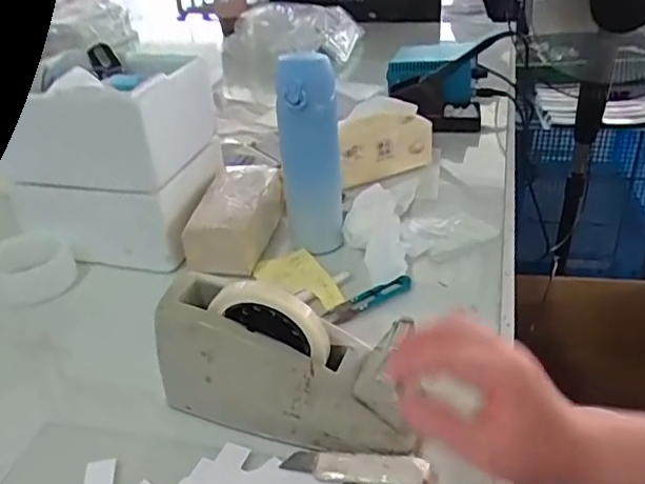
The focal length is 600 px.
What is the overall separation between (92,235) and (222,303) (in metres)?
0.284

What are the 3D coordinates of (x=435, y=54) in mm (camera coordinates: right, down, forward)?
(192, -321, 1026)

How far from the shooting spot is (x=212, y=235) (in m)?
0.650

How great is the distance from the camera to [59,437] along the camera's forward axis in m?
0.489

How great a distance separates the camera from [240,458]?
1.517 feet

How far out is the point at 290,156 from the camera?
2.158ft

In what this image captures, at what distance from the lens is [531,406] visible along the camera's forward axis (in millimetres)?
338

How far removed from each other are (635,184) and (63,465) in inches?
67.66

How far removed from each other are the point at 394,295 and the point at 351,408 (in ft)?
0.648

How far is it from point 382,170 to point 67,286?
0.422m

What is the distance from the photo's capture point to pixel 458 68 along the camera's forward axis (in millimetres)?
910

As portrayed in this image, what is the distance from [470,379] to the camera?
0.347 meters

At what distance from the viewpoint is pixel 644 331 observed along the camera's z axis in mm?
1005

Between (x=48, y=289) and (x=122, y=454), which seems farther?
(x=48, y=289)

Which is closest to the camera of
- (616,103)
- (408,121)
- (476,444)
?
(476,444)

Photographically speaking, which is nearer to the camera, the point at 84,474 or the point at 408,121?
the point at 84,474

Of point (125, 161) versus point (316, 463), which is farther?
point (125, 161)

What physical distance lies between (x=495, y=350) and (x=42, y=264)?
1.725 feet

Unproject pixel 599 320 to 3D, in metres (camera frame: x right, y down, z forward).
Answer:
(0.465, 0.132, 1.011)

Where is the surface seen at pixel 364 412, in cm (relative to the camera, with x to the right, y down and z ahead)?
(3.1, 12.7, 44.6)

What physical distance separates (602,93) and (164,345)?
3.821 ft

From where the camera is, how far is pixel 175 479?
449 millimetres

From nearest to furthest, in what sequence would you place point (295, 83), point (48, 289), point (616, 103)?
point (295, 83), point (48, 289), point (616, 103)
